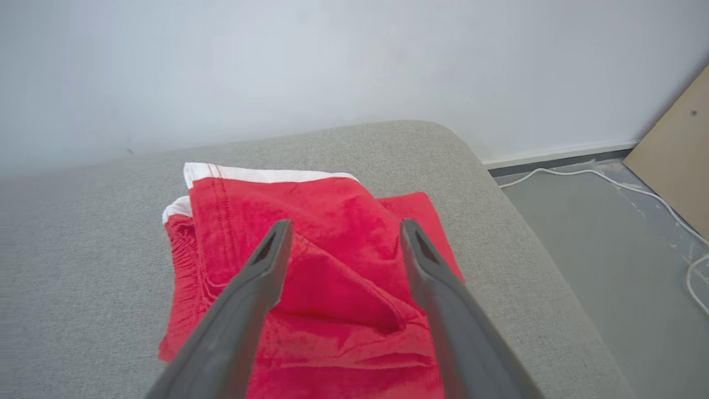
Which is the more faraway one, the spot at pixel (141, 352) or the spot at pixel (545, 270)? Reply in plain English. Measured from the camera, the farther of the spot at pixel (141, 352) and the spot at pixel (545, 270) is the spot at pixel (545, 270).
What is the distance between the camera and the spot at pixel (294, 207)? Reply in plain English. The spot at pixel (294, 207) lies at roughly 7.0 inches from the camera.
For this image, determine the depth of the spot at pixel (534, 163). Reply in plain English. The distance between the lens and the spot at pixel (534, 163) is 30.3 inches.
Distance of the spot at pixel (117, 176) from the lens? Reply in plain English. The spot at pixel (117, 176) is at a depth of 12.4 inches.
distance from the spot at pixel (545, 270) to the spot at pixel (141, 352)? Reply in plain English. As the crow flies, the spot at pixel (545, 270) to the spot at pixel (141, 352) is 13.1 inches.
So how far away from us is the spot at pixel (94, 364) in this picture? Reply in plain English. The depth of the spot at pixel (94, 364) is 7.4 inches.
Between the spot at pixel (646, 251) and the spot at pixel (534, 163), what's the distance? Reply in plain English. The direct distance between the spot at pixel (646, 251) and the spot at pixel (534, 163) works out to 13.1 inches.
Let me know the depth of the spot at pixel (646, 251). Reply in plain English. Measured from the camera, the spot at pixel (646, 251) is 24.8 inches away.
